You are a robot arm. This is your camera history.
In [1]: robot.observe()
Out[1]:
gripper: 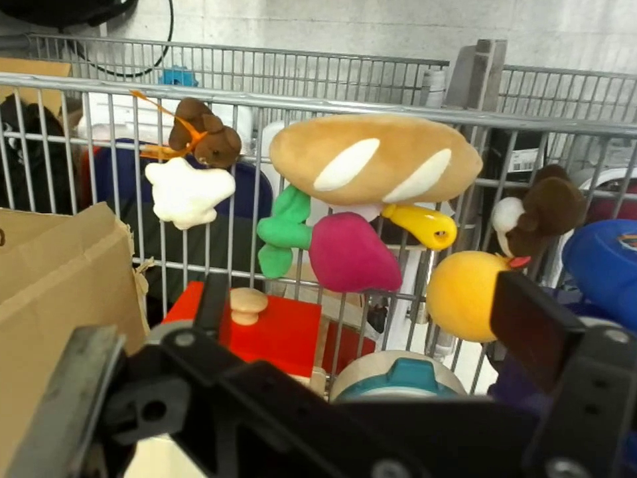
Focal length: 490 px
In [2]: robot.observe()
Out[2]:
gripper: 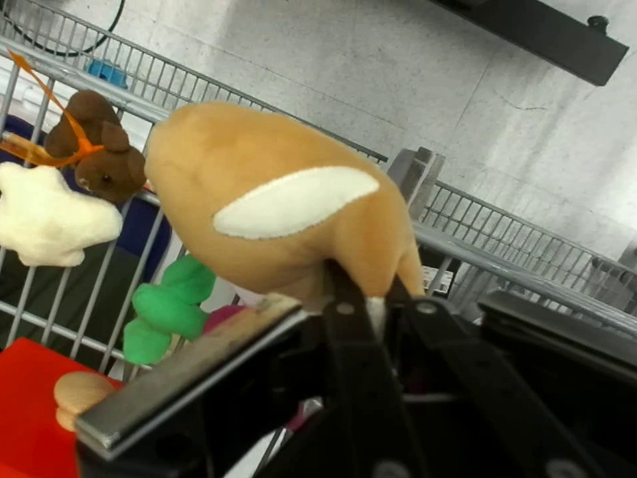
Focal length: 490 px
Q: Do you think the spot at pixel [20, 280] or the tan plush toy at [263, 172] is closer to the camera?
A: tan plush toy at [263, 172]
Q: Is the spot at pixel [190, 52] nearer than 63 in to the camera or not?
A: yes
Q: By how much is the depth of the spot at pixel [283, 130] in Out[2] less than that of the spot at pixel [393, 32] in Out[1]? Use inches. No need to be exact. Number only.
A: 33
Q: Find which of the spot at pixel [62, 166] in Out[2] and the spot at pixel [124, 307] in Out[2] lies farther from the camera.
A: spot at pixel [124, 307] in Out[2]
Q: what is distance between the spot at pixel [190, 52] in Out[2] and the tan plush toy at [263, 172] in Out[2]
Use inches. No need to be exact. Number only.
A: 35
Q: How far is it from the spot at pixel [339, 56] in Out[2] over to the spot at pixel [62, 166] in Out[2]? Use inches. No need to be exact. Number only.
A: 31
